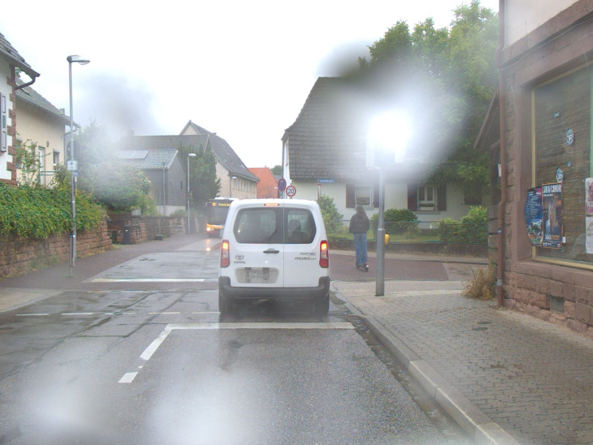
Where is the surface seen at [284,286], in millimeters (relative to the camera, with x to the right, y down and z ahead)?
(-184, 938, 9968)

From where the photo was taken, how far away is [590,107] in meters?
7.93

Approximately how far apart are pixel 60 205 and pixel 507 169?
49.3 ft

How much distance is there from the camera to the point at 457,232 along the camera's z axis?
26.0m

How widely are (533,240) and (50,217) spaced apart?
46.9 feet

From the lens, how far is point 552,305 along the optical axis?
27.9 ft

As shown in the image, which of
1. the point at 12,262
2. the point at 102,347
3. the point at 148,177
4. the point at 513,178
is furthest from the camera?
the point at 148,177

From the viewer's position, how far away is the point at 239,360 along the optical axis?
9.76m

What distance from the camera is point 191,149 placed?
63209 mm

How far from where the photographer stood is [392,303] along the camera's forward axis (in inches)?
450

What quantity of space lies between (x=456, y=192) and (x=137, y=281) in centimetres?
2500

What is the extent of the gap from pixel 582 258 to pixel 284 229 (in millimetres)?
4203

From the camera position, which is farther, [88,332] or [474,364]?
[88,332]

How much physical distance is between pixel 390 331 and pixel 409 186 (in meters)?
29.4

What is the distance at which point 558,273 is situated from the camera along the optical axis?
8.27 meters

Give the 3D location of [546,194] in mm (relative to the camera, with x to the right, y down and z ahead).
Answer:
(3507, -377, 9141)

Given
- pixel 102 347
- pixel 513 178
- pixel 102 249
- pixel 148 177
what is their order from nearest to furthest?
pixel 102 347, pixel 513 178, pixel 102 249, pixel 148 177

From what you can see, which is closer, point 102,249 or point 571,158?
point 571,158

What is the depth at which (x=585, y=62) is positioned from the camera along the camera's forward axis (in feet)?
25.8

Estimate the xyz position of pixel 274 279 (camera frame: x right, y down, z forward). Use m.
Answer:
(-0.34, 0.84, 10.00)

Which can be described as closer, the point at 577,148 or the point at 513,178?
the point at 577,148

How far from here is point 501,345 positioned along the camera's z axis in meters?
7.14

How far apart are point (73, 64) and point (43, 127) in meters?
13.6
